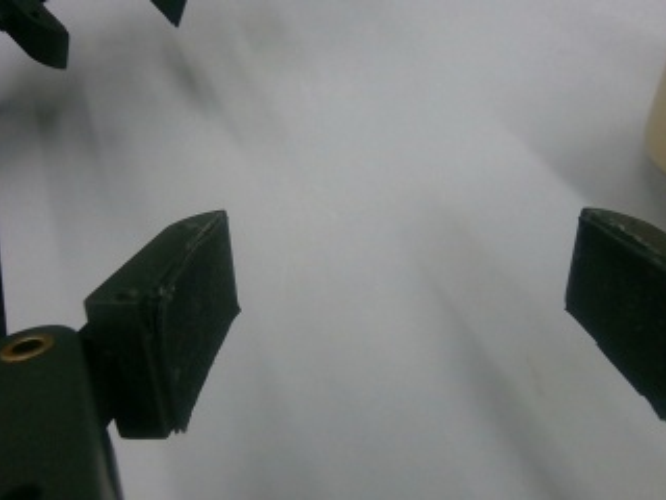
between the surface at [625, 386] and the surface at [273, 155] which is further from camera
Return JSON.
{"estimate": "surface at [273, 155]"}
Which of these two is further from the camera: the surface at [375, 286], the surface at [510, 344]? Return JSON.
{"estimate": "surface at [375, 286]"}
Guess how far the surface at [392, 330] is from the lens. (in mm) Return JSON.
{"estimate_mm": 181}
Which one is less deep in the scene, the surface at [402, 67] or the surface at [465, 286]? Return JSON.
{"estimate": "surface at [465, 286]"}
What's the as-the-crow-flies distance from the surface at [392, 330] to the surface at [510, 344] in mm? Return JSON.
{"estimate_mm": 46}
